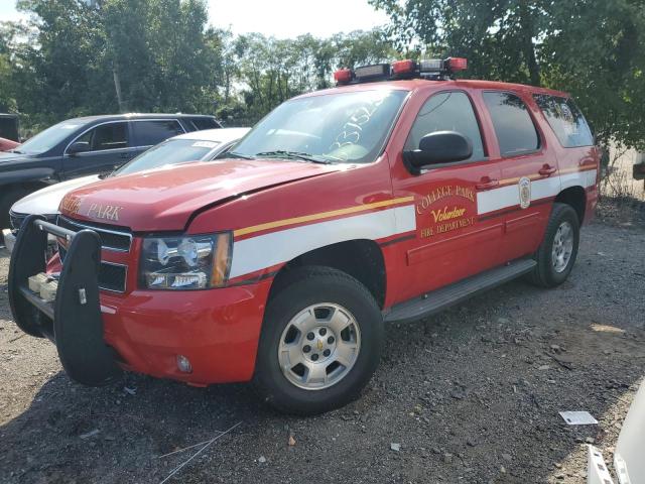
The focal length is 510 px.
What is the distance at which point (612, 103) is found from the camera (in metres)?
8.52

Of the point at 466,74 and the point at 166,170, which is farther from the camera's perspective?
the point at 466,74

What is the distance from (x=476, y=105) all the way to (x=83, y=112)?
2524cm

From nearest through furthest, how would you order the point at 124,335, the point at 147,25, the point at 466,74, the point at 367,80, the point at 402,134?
the point at 124,335, the point at 402,134, the point at 367,80, the point at 466,74, the point at 147,25

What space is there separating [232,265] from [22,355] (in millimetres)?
2416

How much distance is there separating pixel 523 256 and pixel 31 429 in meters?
3.92

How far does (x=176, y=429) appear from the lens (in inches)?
113

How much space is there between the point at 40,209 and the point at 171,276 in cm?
331

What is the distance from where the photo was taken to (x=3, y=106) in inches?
1351

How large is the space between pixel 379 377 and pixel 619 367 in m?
1.62

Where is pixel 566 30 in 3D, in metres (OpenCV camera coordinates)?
(3.70, -3.20, 7.79)

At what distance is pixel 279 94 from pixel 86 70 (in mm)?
19892

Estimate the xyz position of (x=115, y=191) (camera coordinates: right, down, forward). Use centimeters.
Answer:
(-115, -28, 284)

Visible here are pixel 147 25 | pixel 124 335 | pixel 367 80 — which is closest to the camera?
pixel 124 335

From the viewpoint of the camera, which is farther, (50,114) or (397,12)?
(50,114)

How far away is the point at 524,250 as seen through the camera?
446 cm

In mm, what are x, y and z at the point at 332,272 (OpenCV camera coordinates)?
(53, 170, 2852)

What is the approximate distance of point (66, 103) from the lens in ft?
83.6

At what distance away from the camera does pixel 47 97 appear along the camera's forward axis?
2544 cm

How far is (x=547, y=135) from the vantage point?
4590mm

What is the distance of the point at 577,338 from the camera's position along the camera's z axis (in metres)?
3.94

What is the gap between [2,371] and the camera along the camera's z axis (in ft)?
11.8

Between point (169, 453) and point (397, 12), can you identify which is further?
point (397, 12)
